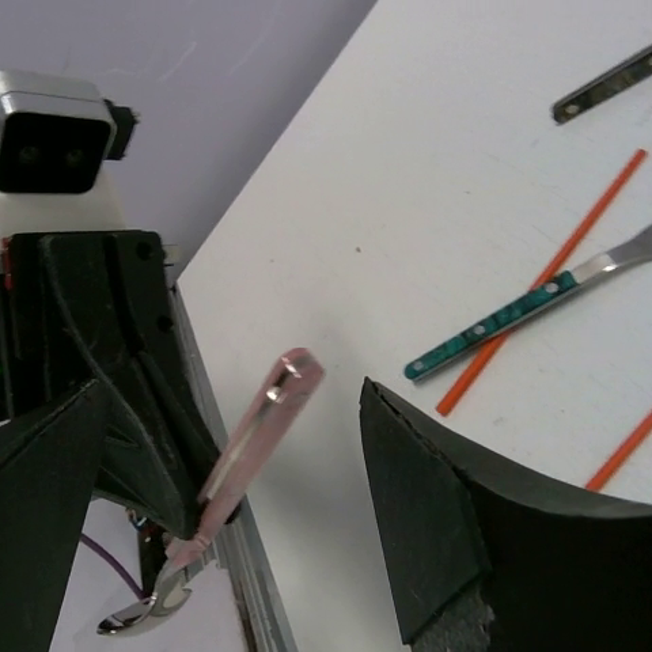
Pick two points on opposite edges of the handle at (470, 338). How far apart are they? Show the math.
Actual span ~ 11.3 cm
Edges: (407, 376), (573, 278)
Apparent span = sqrt((573 - 407)**2 + (376 - 278)**2) = 193 px
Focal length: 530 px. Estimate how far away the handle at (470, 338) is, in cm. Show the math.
Depth = focal length * actual span / apparent span = 530 * 11.3 / 193 = 31.0 cm
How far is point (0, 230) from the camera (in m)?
0.212
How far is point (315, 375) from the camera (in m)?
0.139
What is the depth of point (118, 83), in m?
0.597
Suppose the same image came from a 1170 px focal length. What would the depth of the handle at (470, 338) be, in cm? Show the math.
Depth = focal length * actual span / apparent span = 1170 * 11.3 / 193 = 68.5 cm
